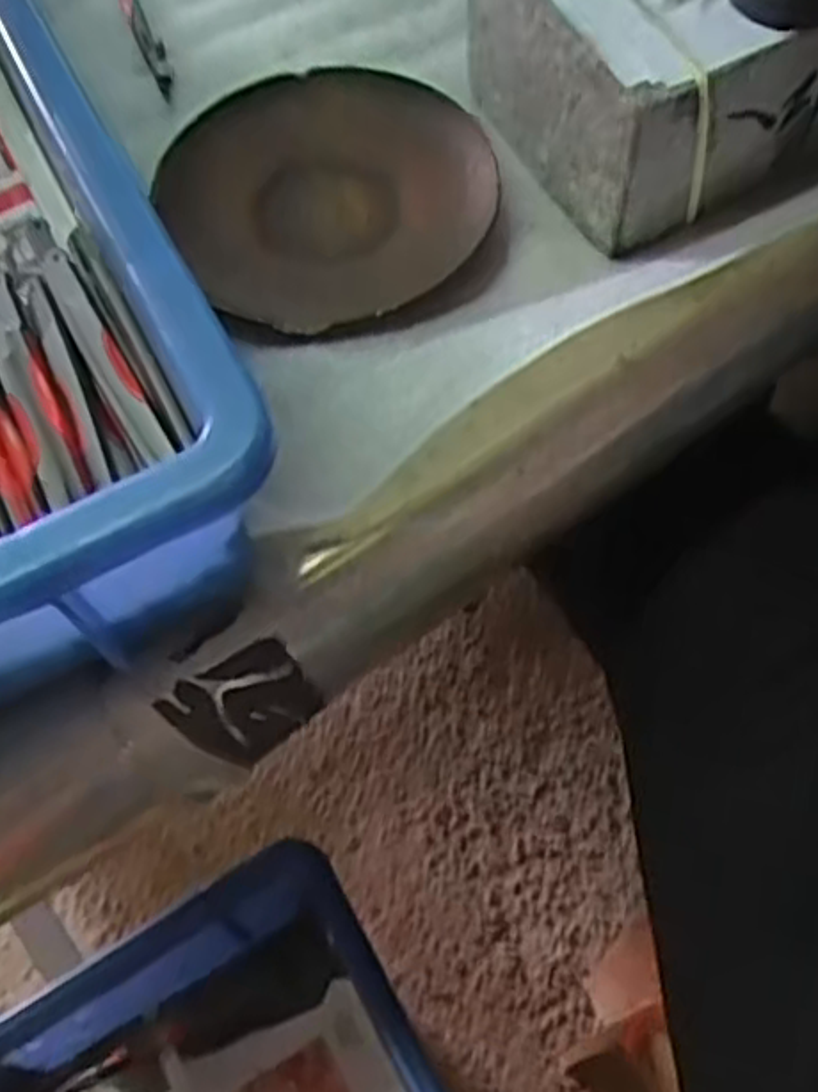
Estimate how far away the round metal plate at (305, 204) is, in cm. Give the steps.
Opposite edges: (151, 197), (500, 197)
Actual size: about 11.7 cm
Size in pixels = 500 - 151 = 349 px
Focal length: about 1060 px
Distance = focal length * actual size / size in pixels = 1060 * 11.7 / 349 = 35.5 cm
